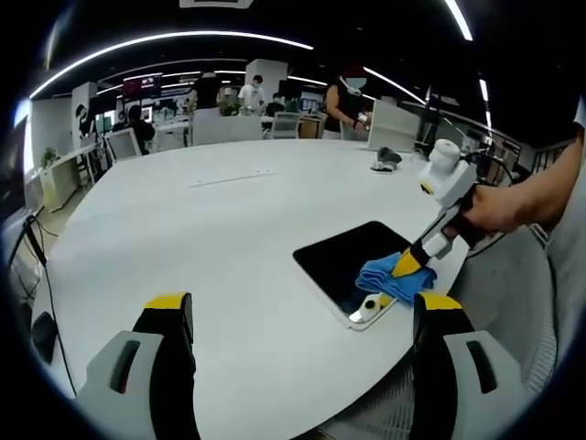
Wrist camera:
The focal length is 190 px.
<question>Quick one: depth of the white table at (220, 238)?</question>
<answer>33.9 cm</answer>
<question>Camera-wise, the point at (273, 60) or the point at (241, 369), which is closer?</question>
<answer>the point at (241, 369)</answer>
<question>What distance separates the blue wad at (394, 275) from the camera?</question>
<answer>25.4 cm</answer>
